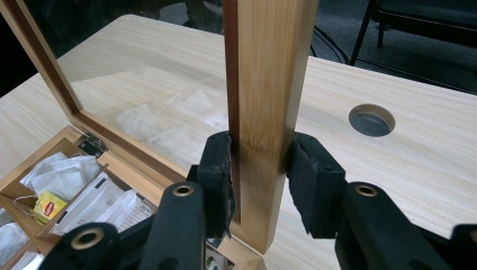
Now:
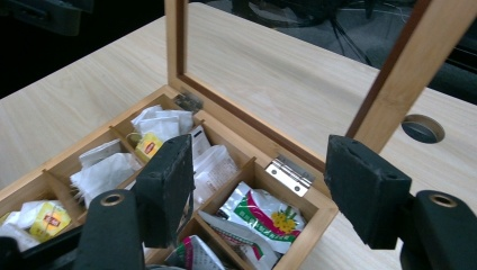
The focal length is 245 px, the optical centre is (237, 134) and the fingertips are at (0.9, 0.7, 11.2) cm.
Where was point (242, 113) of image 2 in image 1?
[141, 152]
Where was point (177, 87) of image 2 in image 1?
[78, 126]
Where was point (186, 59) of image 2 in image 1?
[74, 95]
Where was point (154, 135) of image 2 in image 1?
[51, 193]
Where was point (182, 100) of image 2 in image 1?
[87, 142]
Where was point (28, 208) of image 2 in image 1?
out of view
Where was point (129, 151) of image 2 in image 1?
[19, 219]
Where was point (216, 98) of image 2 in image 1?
[115, 138]
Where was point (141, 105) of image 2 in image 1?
[36, 157]
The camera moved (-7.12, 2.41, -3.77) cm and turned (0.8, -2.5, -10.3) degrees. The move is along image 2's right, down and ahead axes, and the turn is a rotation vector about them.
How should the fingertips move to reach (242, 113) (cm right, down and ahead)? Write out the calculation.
Same point in image 1: (141, 152)
Lens distortion: small
Corrected for the turn = (141, 152) rotated by (-0.8, 2.5, 10.3) degrees = (151, 139)
Disparity in x = 151 - 242 = -91 px
Pixels from centre = 151 - 237 = -86 px
Depth = (focal length × move right - pixels from centre × move ahead) / disparity = (245 × (-7.12) - (-86) × (-3.77)) / (-91) = (-1744.4 - 324.22) / (-91) = -2068.62 / (-91) = 22.7 cm
Right of the camera = (x - centre x) × depth / focal length = (242 - 237) × 22.7 / 245 = 0.5 cm
Down from the camera = (y - centre y) × depth / focal length = (113 - 134) × 22.7 / 245 = -1.9 cm
Offset = (right, down, depth) - fingertips = (0.5, -1.9, 22.7) - (0.9, 0.7, 11.2) = (-0.4, -2.6, 11.5) cm
If I closed now, would that point be between the fingertips? no
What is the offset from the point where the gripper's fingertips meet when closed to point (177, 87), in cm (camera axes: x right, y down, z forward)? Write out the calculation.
Same point in image 1: (78, 126)
Lens distortion: small
Corrected for the turn = (78, 126) rotated by (-0.8, 2.5, 10.3) degrees = (96, 103)
Disparity in x = 96 - 177 = -81 px
Pixels from centre = 96 - 237 = -141 px
Depth = (focal length × move right - pixels from centre × move ahead) / disparity = (245 × (-7.12) - (-141) × (-3.77)) / (-81) = (-1744.4 - 531.57) / (-81) = -2275.97 / (-81) = 28.1 cm
Right of the camera = (x - centre x) × depth / focal length = (177 - 237) × 28.1 / 245 = -6.9 cm
Down from the camera = (y - centre y) × depth / focal length = (87 - 134) × 28.1 / 245 = -5.4 cm
Offset = (right, down, depth) - fingertips = (-6.9, -5.4, 28.1) - (0.9, 0.7, 11.2) = (-7.8, -6.1, 16.9) cm
If I closed now, would that point be between the fingertips? no
